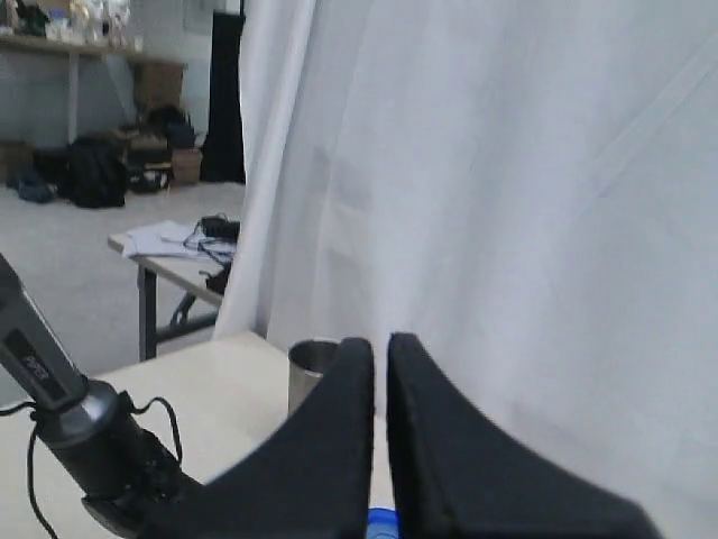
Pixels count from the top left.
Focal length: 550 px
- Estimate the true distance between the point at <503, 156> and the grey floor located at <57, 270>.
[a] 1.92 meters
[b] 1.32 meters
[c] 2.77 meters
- [c]
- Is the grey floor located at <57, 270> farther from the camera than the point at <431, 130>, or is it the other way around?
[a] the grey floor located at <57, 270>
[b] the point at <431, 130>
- [a]
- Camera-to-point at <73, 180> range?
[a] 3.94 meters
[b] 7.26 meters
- [a]
